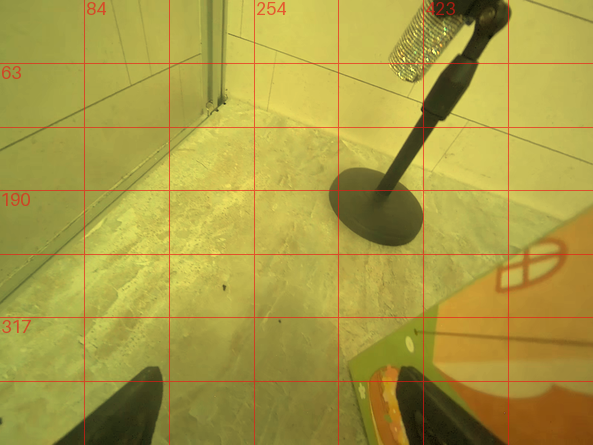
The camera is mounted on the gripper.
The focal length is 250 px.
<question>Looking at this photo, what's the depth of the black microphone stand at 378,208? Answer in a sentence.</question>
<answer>I'd say 293 mm.</answer>
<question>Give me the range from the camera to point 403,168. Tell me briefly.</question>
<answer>About 270 mm from the camera.</answer>
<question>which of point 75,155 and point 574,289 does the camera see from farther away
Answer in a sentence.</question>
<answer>Point 75,155 is the farther one.</answer>
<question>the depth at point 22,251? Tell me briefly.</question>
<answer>Maybe 201 mm.</answer>
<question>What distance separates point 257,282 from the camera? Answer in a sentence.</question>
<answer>That's 207 mm.</answer>
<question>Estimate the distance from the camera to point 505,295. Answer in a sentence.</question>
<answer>The depth is 99 mm.</answer>
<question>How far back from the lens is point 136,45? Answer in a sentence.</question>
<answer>Its depth is about 254 mm.</answer>
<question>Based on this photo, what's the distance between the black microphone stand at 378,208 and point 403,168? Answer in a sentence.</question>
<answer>I get 48 mm.</answer>
